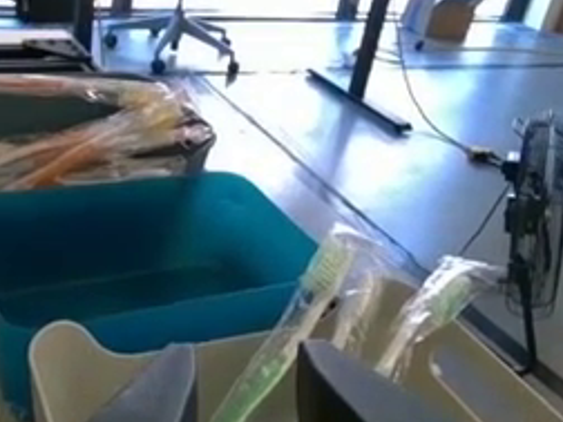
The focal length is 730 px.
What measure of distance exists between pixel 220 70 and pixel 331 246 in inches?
128.06

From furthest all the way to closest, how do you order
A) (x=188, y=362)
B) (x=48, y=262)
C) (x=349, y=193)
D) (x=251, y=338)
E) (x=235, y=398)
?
(x=349, y=193) > (x=48, y=262) > (x=251, y=338) > (x=235, y=398) > (x=188, y=362)

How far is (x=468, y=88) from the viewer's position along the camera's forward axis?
395.0 centimetres

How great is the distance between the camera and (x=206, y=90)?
3254mm

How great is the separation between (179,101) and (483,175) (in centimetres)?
262.6

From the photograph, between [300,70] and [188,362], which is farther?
[300,70]

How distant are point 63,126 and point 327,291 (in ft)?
0.855

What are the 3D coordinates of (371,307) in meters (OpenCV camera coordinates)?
(0.040, 0.044, 0.339)

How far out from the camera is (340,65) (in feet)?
12.379

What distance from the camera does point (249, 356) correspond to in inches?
13.44

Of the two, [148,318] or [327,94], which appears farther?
[327,94]

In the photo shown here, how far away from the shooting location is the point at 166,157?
481 millimetres

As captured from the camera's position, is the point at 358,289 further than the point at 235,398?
Yes

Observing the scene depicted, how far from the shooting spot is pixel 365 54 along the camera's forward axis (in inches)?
133.49

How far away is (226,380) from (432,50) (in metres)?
4.358

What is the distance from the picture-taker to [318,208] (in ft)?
8.081

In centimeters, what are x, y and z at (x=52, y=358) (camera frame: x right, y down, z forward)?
(-9.1, 5.9, 27.7)

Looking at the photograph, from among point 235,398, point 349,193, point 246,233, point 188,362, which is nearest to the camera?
point 188,362

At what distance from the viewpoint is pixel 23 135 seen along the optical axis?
0.501m

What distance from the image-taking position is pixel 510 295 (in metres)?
1.922

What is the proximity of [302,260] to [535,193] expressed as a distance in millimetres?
1589

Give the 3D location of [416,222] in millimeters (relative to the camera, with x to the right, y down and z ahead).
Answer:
(444, 40, 2515)

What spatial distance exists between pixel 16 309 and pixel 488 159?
2.899 m
